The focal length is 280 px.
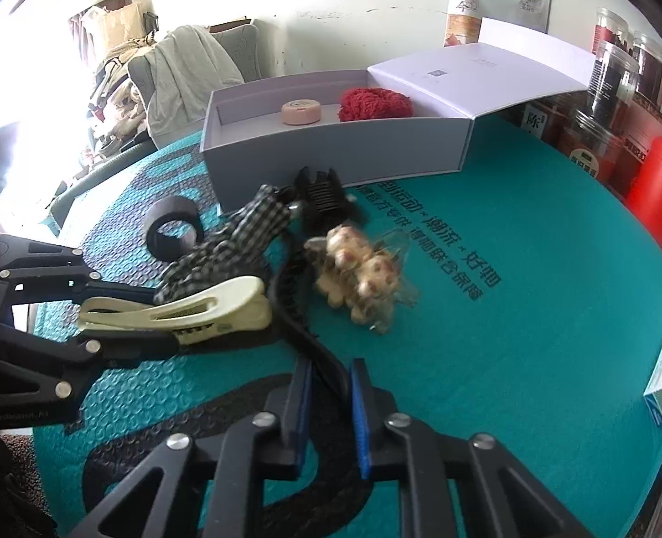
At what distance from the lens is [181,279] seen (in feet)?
0.41

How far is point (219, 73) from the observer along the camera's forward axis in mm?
660

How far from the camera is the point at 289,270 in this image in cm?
13.8

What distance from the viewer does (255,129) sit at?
30.4 cm

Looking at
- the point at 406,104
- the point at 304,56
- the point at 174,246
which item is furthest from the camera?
the point at 304,56

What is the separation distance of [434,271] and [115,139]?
199.2 centimetres

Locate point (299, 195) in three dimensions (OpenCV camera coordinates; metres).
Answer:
(-0.019, -0.046, 0.171)

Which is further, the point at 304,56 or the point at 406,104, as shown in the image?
the point at 304,56

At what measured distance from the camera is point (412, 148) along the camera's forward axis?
203 millimetres

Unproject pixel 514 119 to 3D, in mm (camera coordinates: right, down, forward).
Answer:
(229, -193, 262)

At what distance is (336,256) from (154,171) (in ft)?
0.89

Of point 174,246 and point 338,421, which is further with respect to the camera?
point 174,246

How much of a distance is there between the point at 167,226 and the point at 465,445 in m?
0.23

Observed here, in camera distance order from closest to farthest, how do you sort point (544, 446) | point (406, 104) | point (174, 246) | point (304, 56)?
point (544, 446) < point (174, 246) < point (406, 104) < point (304, 56)

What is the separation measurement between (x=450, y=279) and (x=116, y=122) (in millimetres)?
2098

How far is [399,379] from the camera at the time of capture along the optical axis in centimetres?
11.9

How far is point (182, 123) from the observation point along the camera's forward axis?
0.66 metres

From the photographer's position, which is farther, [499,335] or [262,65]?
[262,65]

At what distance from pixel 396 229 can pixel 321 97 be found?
269 mm

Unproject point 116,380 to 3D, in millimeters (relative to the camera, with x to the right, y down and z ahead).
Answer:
(-121, 60, 115)

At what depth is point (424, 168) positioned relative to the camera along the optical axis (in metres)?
0.22

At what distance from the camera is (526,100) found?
18.4 cm

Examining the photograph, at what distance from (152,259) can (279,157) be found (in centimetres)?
11.6
